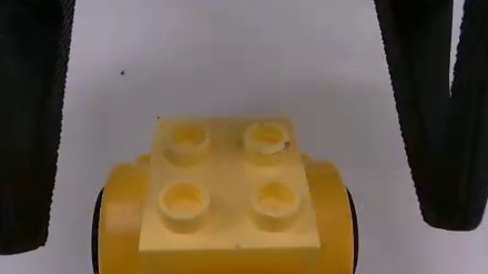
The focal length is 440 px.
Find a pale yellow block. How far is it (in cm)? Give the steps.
Location: (230, 244)
Endpoints: (147, 198), (309, 193)
Span in pixels = √((309 − 147)² + (198 − 193)²) = 162 px
True span ≈ 3.2 cm
Distance from the camera = focal length × true span ÷ span in pixels = 440 × 3.2 ÷ 162 = 8.7 cm
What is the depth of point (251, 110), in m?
0.16
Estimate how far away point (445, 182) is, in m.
0.08
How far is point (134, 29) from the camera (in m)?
0.20
